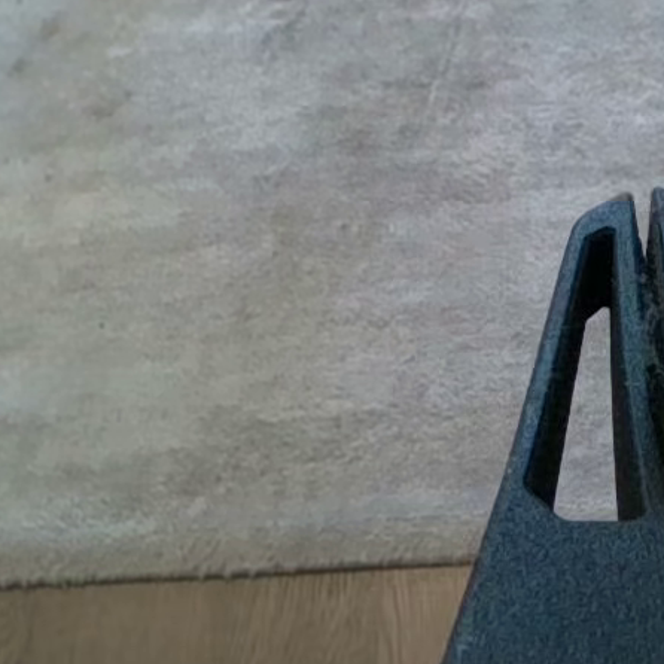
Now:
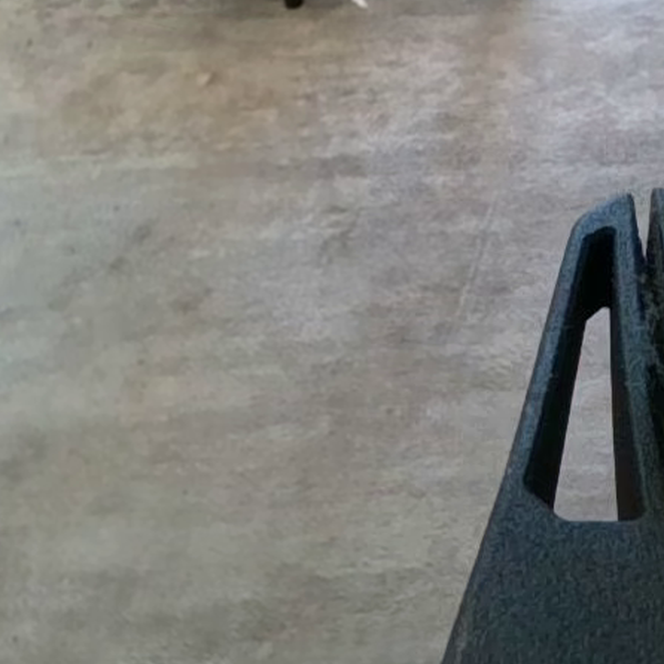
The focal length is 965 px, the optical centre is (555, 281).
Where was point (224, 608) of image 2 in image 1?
[148, 458]
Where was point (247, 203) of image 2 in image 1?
out of view
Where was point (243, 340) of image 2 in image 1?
[169, 149]
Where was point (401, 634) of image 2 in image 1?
[359, 487]
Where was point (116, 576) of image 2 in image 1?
[21, 424]
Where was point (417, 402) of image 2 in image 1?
[378, 218]
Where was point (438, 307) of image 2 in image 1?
[402, 107]
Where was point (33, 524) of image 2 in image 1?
out of view
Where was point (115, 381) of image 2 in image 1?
[17, 200]
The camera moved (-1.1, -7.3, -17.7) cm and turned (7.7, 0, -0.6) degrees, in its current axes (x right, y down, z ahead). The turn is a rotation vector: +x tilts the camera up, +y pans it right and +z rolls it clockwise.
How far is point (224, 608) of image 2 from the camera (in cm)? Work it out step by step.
Match in image 1: (148, 458)
Lens distortion: small
Without the rotation = (148, 458) rotated by (-7.7, 0, 0.6) degrees = (131, 592)
Parallax in x = 131 − 224 = -93 px
Pixels from centre = 131 − 555 = -424 px
Depth = (focal length × move right − pixels from centre × move ahead) ÷ parallax = (965 × (-1.1) − (-424) × (-17.7)) ÷ (-93) = (-1061.5 − 7504.8) ÷ (-93) = -8566.3 ÷ (-93) = 92.1 cm
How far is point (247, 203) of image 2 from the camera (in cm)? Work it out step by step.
Match in image 1: out of view, so can't triangulate
Depth ≈ 122.3 cm
